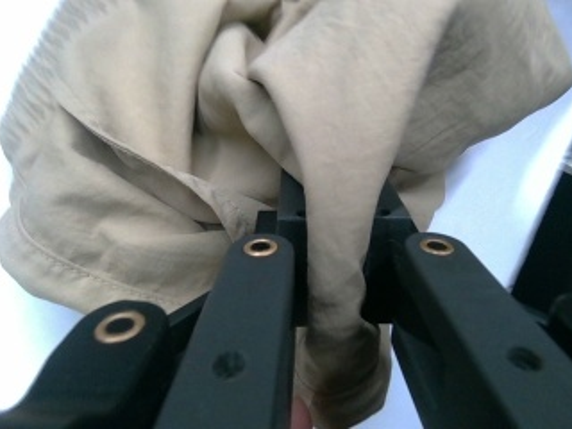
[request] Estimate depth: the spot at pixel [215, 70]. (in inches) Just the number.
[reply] 4.5
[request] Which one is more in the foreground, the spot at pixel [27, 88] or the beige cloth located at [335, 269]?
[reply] beige cloth located at [335, 269]
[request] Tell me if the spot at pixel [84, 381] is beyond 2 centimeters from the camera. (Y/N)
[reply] Y
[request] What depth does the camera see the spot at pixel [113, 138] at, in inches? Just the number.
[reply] 4.6
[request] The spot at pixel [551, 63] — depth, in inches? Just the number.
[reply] 4.8
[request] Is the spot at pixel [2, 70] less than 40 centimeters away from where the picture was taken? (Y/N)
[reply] Y
